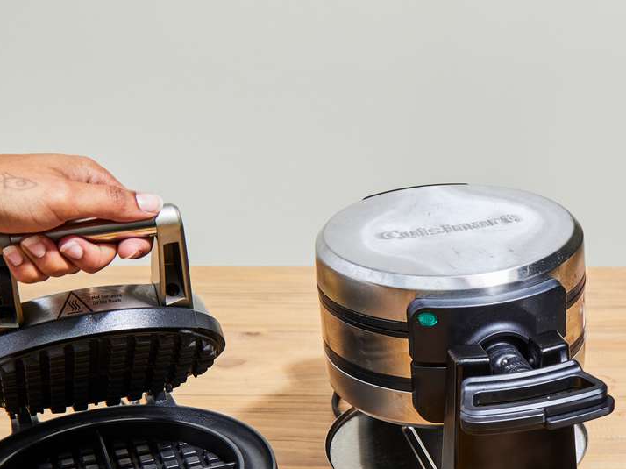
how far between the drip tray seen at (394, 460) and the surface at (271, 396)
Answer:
approx. 21 centimetres
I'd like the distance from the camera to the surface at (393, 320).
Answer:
approx. 124 centimetres
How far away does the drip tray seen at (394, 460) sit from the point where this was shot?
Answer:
approx. 137 centimetres
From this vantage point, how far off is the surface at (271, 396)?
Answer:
approx. 153 centimetres
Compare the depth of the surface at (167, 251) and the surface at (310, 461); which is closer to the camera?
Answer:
the surface at (167, 251)
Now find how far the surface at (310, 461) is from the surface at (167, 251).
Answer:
approx. 27 centimetres
